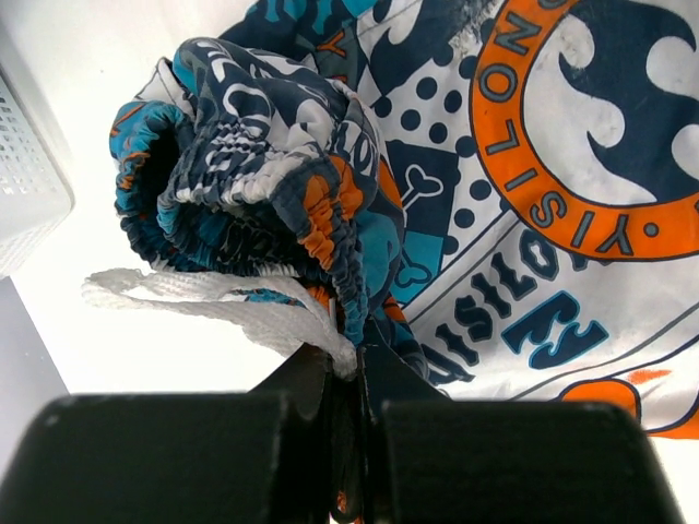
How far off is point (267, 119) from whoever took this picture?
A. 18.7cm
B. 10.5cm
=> B. 10.5cm
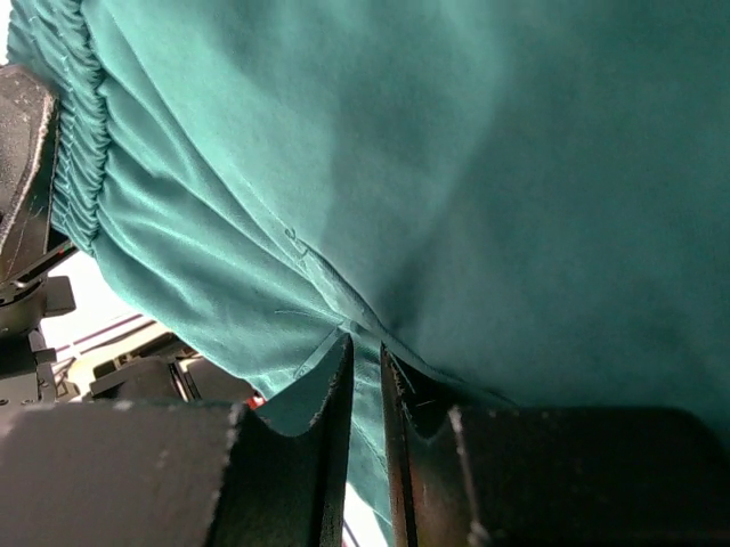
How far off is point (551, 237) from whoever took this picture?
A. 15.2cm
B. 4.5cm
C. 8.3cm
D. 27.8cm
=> C. 8.3cm
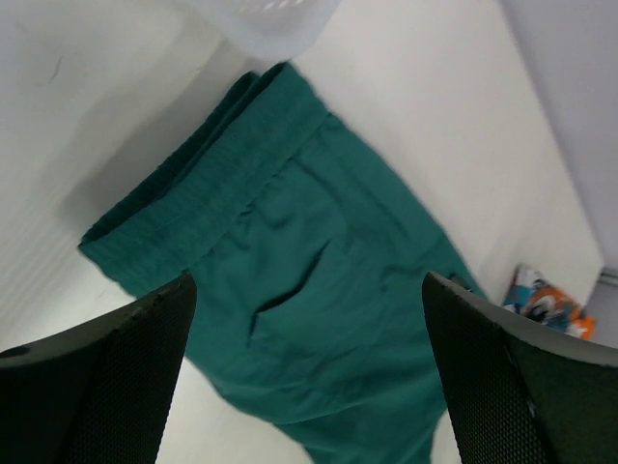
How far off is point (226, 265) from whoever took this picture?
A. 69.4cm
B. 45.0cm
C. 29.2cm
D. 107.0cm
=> C. 29.2cm
